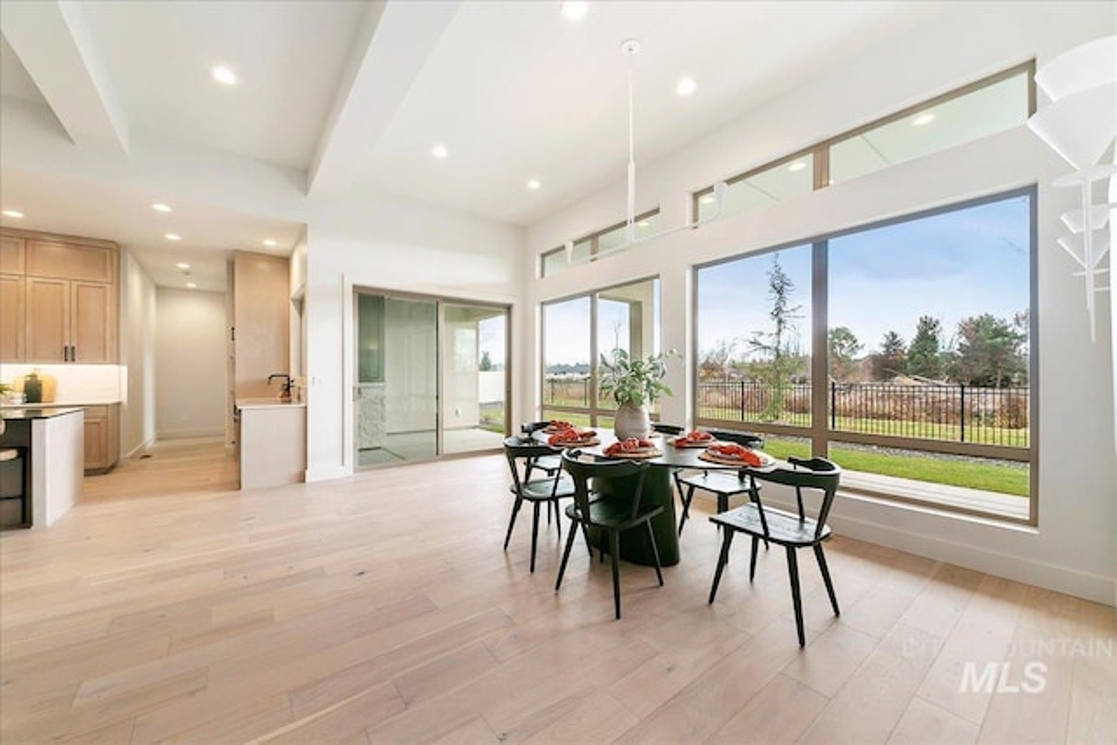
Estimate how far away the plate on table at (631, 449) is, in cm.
267.3
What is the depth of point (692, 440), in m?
3.015
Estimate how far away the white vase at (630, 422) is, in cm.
305.5
